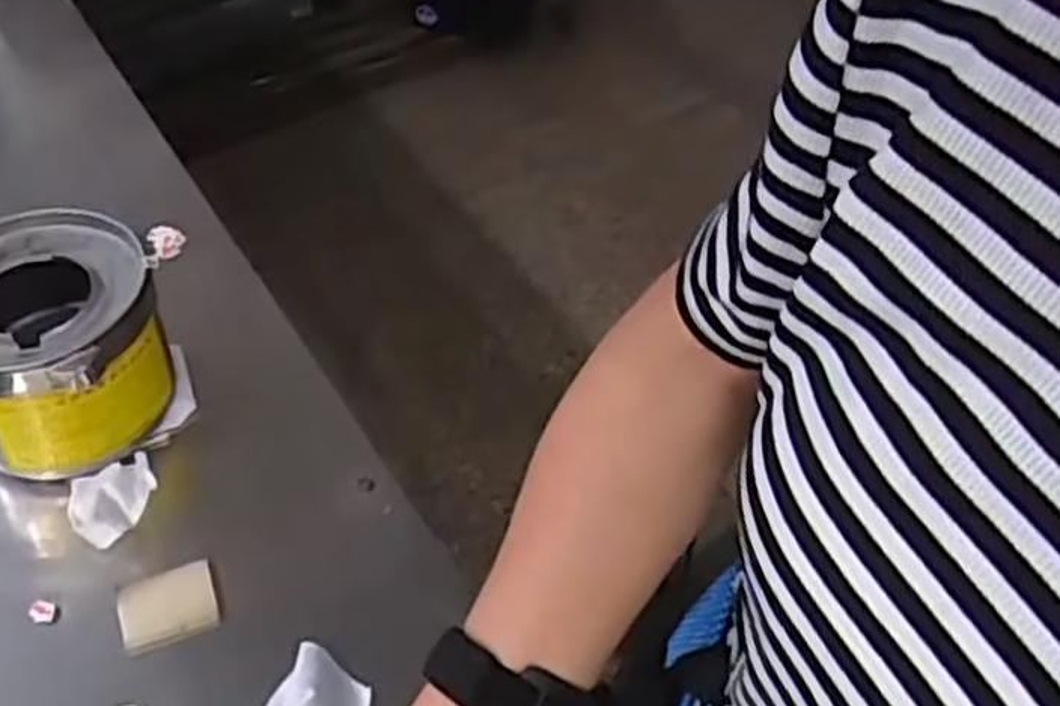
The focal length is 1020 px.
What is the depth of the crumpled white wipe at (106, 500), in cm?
64.0
